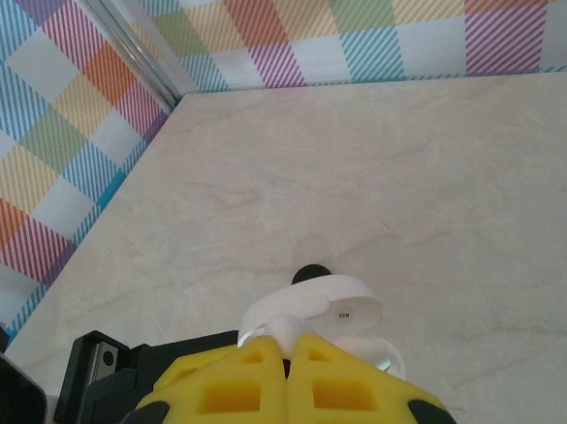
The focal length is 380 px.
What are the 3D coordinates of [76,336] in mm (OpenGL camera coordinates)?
(-298, -179, -538)

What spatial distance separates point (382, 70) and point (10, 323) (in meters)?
0.74

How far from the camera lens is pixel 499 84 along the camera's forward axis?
501 millimetres

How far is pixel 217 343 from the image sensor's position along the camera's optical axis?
13.5 cm

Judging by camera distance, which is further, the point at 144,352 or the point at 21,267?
the point at 21,267

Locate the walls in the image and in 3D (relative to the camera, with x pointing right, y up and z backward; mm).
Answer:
[33,147], at (-424, 109, -638)

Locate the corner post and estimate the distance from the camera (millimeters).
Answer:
[131, 36], 743 millimeters

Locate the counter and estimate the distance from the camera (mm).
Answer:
[440,167], 463 mm

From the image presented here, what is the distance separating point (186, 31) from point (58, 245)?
45.6 centimetres

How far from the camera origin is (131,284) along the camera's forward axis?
1.822 feet

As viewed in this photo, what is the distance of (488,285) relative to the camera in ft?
1.20

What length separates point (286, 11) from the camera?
1.898ft

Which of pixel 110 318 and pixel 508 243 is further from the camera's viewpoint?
pixel 110 318

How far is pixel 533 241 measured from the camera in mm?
372

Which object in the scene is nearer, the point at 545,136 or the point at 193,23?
the point at 545,136

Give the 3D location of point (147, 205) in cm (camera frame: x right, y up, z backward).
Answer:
(-23.3, 1.1, -65.0)

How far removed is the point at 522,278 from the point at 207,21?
60.7cm

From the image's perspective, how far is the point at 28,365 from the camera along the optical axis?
0.54m

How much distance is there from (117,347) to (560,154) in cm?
46.6

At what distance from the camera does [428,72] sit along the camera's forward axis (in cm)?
57.0
